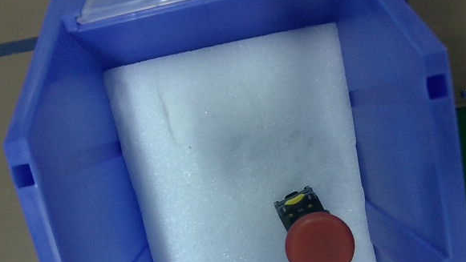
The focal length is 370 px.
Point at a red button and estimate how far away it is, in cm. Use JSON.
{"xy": [318, 243], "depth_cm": 20.2}
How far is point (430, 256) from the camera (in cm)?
18.8
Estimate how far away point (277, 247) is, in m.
0.28
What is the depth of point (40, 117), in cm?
18.3
